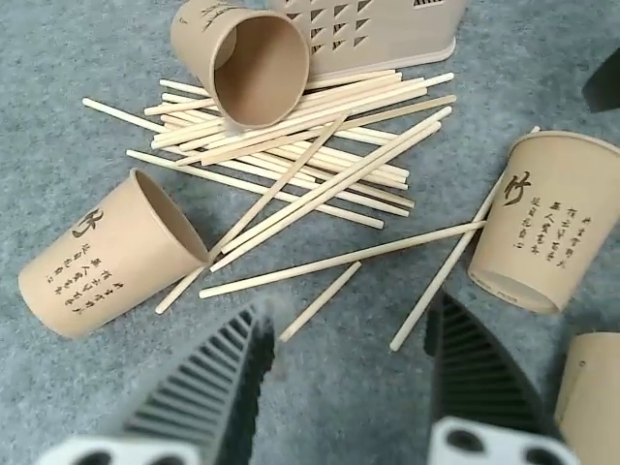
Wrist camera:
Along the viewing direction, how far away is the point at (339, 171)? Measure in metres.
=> 0.316 metres
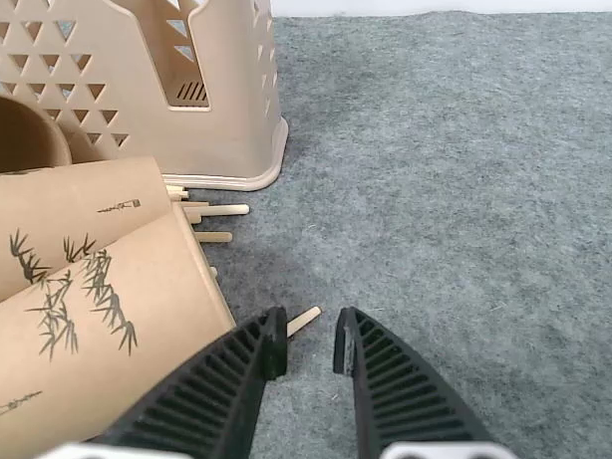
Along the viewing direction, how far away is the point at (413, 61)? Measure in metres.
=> 0.354 metres
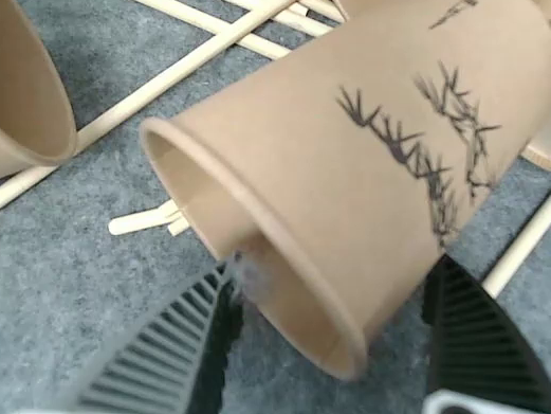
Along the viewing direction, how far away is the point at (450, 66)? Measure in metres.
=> 0.099 metres
